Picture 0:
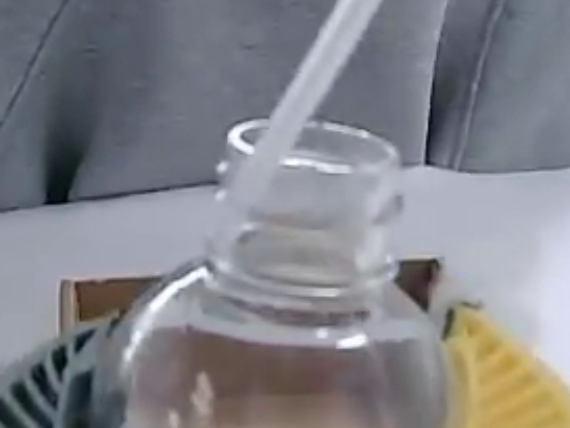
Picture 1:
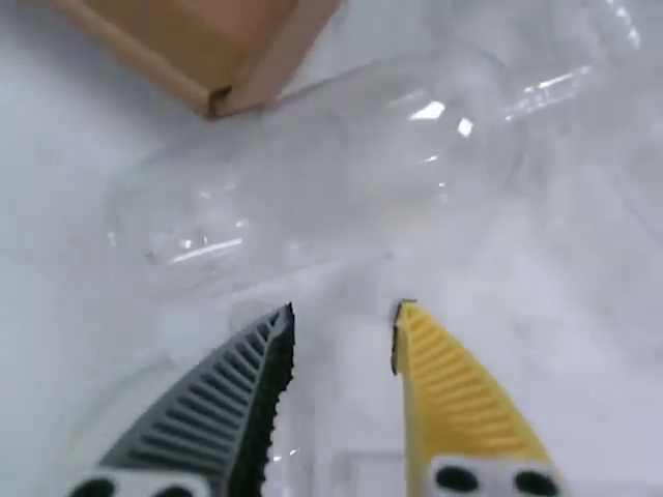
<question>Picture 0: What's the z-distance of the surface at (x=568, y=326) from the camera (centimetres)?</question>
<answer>44.7</answer>
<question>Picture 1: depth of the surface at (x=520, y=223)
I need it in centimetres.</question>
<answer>14.2</answer>
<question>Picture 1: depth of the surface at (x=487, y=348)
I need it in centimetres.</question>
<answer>15.7</answer>
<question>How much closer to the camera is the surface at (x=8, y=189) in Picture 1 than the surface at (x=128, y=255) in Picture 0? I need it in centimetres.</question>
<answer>32.2</answer>
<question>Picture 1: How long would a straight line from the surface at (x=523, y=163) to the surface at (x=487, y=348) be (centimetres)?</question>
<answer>6.2</answer>
